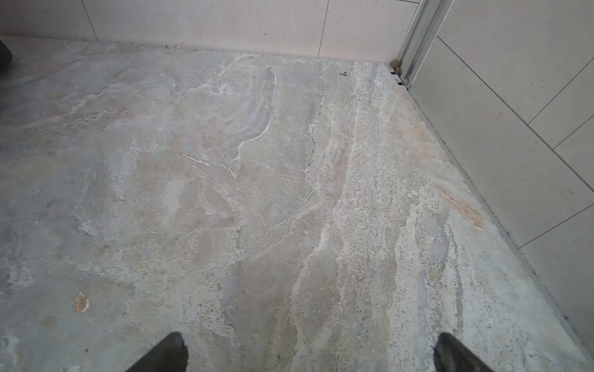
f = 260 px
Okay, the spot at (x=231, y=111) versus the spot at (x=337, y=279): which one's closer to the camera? spot at (x=337, y=279)
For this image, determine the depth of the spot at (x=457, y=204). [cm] 25
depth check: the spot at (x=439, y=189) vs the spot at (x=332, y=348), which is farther spot at (x=439, y=189)
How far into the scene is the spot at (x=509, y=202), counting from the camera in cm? 30
